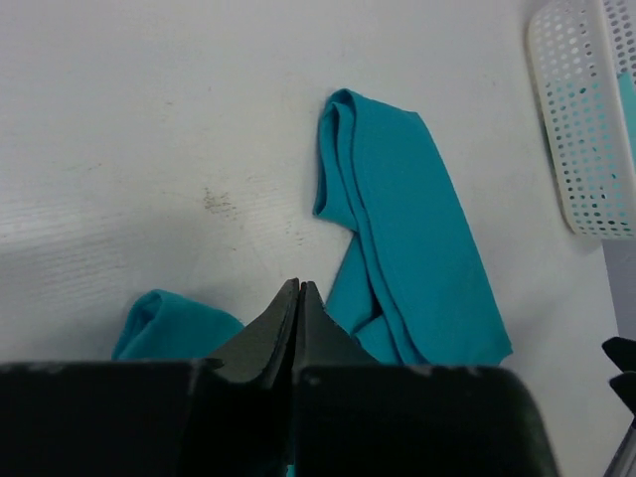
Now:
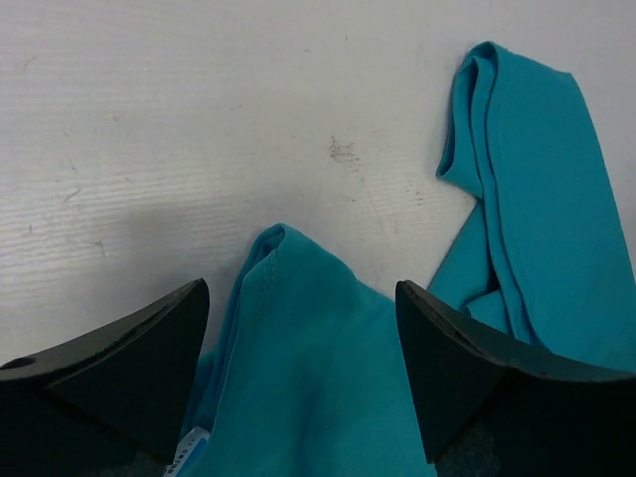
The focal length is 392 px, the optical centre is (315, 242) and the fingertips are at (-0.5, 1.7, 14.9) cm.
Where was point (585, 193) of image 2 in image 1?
[442, 216]
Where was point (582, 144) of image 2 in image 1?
[434, 173]
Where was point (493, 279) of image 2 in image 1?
[376, 305]
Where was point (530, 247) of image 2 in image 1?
[403, 271]
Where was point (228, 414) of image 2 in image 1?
out of view
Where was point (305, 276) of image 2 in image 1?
[190, 339]
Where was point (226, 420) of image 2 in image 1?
out of view
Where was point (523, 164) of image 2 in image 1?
[388, 196]
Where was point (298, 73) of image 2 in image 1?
[162, 126]
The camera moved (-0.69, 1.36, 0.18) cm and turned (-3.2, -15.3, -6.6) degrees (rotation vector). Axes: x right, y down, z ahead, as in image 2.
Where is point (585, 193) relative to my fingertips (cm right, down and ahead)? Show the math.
Same point in image 1: (442, 216)
Lens distortion: small
Corrected for the turn = (442, 216) rotated by (3.2, 15.3, 6.6) degrees = (577, 212)
Disparity in y = 212 - 193 = 19 px
Pixels from centre = 212 - 242 = -30 px
Depth = (focal length * move down - pixels from centre * move ahead) / disparity = (392 * 1.36 - (-30) * 0.18) / 19 = (533.12 - (-5.4)) / 19 = 538.52 / 19 = 28.3 cm
Right of the camera: about 19.8 cm
Down from the camera: about -3.6 cm
Offset = (right, down, depth) - fingertips = (19.8, -3.6, 28.3) - (-0.5, 1.7, 14.9) = (20.3, -5.3, 13.4) cm
Would closing now pinch that exact spot? no
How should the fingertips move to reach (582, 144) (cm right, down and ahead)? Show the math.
Same point in image 1: (434, 173)
Lens distortion: small, but the point shifts too little to triangulate reliably
Depth by eye: about 28.1 cm
Right of the camera: about 19.4 cm
Down from the camera: about -7.2 cm
Offset = (right, down, depth) - fingertips = (19.4, -7.2, 28.1) - (-0.5, 1.7, 14.9) = (19.9, -8.9, 13.2) cm
Would closing now pinch that exact spot? no
